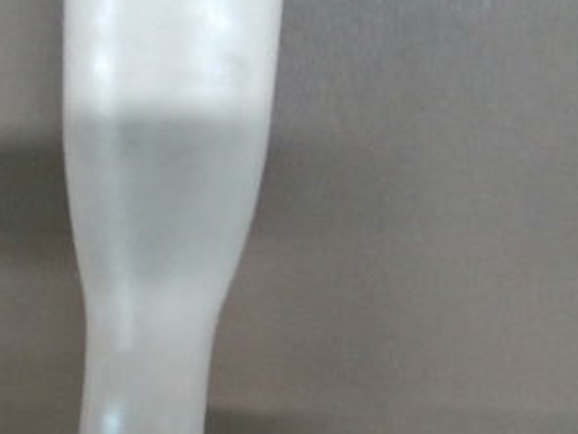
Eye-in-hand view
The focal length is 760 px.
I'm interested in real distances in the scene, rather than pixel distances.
What is the direct line distance between the point at (343, 203) and the point at (376, 368)? Answer: 1.7 inches.
Depth comparison between the point at (376, 368) and the point at (129, 158): which is farther? Answer: The point at (376, 368).
What's the camera's distance to the point at (343, 203)? Answer: 7.3 inches.
How far from the point at (524, 292) is the point at (129, 158)? Answer: 4.4 inches.
i need the depth for the point at (129, 423) Answer: 5.4 inches.
Distance from camera to the point at (104, 82): does it exceed 4 inches? Answer yes or no. Answer: Yes.
What's the range from the camera to the point at (524, 292)? Answer: 7.7 inches.
How far off is the point at (553, 26) from whoever took this picture? Answer: 7.1 inches.
